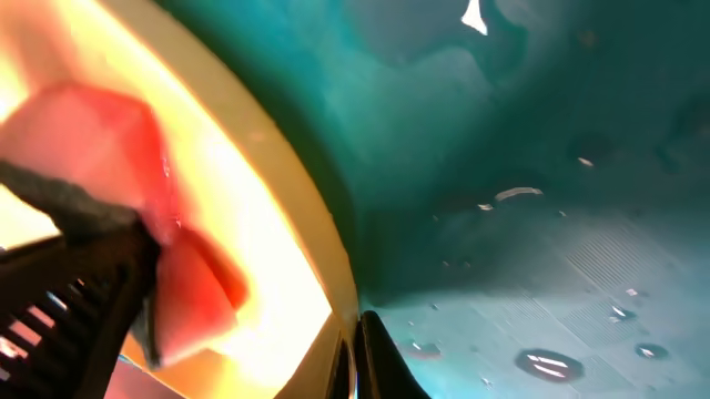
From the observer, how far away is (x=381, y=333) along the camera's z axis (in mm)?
76

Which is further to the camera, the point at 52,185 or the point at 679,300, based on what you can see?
the point at 52,185

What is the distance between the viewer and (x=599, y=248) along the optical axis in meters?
0.066

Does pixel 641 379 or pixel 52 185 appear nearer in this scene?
pixel 641 379

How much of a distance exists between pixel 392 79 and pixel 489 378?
0.283ft

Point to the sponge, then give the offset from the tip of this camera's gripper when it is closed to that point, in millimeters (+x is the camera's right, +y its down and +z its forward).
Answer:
(100, 132), offset (-66, -52, -1)

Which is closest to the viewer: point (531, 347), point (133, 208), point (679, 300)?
point (679, 300)

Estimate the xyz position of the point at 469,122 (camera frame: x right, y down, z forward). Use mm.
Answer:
(21, -13, 64)

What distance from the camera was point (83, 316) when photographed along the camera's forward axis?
10.0 cm

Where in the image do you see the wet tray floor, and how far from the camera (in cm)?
(533, 222), 6.9 cm

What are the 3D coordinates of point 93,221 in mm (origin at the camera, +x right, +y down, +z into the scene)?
(-77, 7, 106)

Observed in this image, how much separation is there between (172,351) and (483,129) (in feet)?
0.429

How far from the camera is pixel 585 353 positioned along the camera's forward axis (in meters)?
0.080

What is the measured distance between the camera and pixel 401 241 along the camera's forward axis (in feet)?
0.282

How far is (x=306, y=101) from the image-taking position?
0.075m

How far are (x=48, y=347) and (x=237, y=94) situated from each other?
88 millimetres

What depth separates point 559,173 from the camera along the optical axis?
6.1 centimetres

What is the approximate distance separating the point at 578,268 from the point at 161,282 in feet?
0.408

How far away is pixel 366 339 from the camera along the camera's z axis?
0.074 meters
